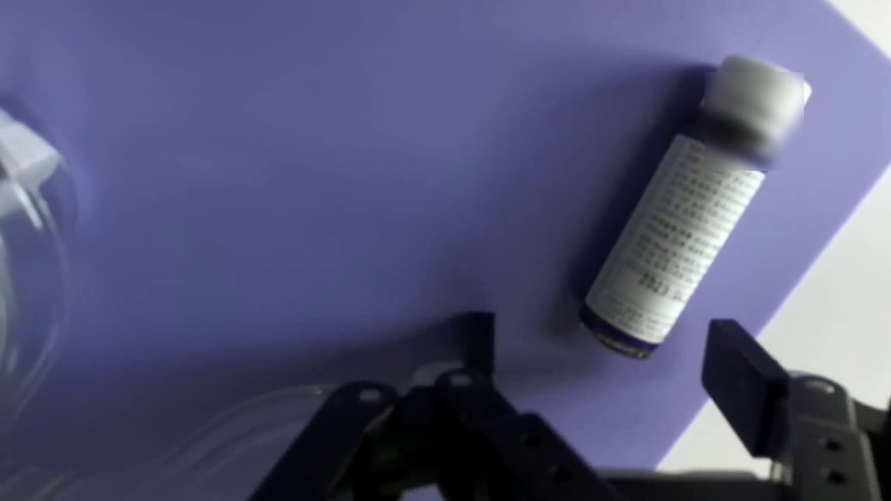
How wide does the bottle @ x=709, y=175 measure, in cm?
I'd say 2.4 cm.
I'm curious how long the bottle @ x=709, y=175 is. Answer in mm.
Looks like 82 mm.
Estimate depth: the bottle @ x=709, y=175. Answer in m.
Approximately 0.144 m.
